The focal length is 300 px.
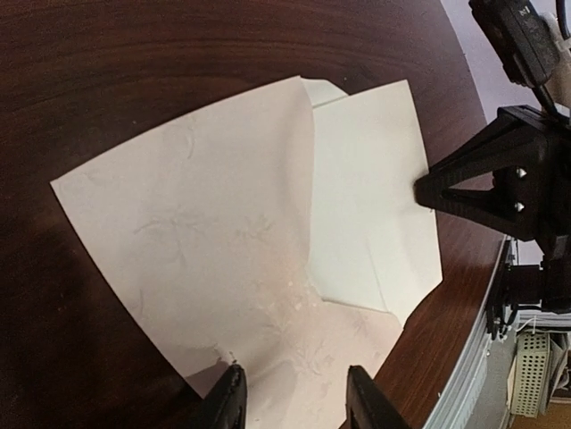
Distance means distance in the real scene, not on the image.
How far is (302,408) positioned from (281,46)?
16.8cm

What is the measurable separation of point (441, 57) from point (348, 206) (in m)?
0.30

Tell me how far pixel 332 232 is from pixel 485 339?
1.133 feet

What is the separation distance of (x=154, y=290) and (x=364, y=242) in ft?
0.34

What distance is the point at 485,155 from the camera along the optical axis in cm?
13.6

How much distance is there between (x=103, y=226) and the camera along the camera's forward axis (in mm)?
76

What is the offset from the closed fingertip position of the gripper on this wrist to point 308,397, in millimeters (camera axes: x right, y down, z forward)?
(6, 23, 24)

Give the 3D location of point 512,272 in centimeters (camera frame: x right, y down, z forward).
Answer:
(33.5, 7.4, 37.1)

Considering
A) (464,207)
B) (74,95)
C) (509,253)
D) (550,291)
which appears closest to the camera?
(74,95)

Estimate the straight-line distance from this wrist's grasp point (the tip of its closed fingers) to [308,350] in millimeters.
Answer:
30

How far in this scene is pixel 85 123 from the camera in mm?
73

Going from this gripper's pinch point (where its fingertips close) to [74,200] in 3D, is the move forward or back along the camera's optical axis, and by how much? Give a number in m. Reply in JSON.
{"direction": "back", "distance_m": 0.022}

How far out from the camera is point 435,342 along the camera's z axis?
216 mm

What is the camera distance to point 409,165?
16.8cm

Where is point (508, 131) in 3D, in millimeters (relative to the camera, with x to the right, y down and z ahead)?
(125, -53, 138)

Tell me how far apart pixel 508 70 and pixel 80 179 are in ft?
0.67

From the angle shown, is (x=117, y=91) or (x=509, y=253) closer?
(x=117, y=91)

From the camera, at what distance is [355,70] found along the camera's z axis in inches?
6.61

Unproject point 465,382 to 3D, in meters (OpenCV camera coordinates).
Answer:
(0.196, 0.180, 0.271)

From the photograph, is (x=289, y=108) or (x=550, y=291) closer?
(x=289, y=108)

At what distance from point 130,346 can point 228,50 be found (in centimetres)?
11.6

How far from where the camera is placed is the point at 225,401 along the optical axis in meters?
0.07

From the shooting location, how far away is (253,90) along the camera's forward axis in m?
0.12

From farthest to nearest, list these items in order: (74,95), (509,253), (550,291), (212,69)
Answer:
(509,253) > (550,291) > (212,69) > (74,95)

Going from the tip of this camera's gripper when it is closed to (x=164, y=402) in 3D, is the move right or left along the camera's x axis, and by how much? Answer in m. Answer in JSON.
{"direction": "left", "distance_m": 0.044}

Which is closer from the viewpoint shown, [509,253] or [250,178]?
[250,178]

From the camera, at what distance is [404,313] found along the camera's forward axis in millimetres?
178
